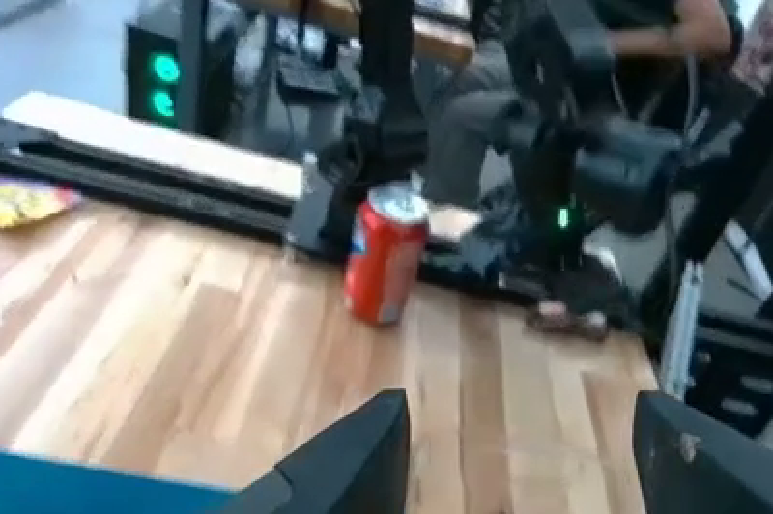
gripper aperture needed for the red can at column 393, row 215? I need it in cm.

The physical width of the red can at column 393, row 215 comes out to 6.3 centimeters.

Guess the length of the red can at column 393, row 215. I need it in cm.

From one end to the other, the red can at column 393, row 215 is roughly 13.6 centimeters.

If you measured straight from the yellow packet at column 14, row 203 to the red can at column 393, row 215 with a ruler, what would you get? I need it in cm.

Going straight from the yellow packet at column 14, row 203 to the red can at column 393, row 215 covers 35.5 centimeters.

